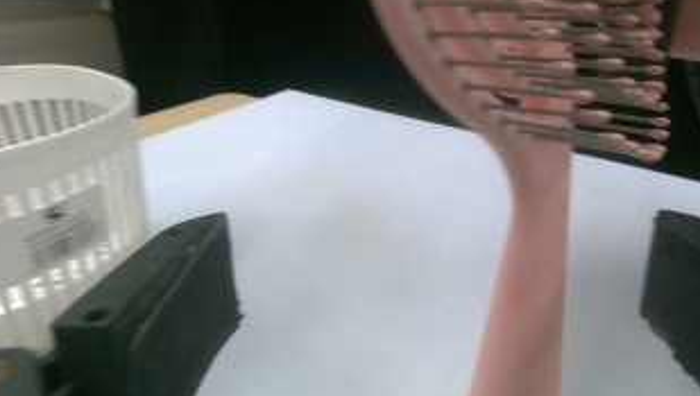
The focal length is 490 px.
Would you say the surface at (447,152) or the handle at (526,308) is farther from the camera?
the surface at (447,152)
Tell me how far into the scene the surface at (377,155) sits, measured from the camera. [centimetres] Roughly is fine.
46 cm
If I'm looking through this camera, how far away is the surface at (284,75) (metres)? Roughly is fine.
1.33 m
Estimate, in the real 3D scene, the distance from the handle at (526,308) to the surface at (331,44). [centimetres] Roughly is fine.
114 cm
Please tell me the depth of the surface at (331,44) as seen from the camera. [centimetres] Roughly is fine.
118 cm
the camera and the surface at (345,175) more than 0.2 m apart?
yes
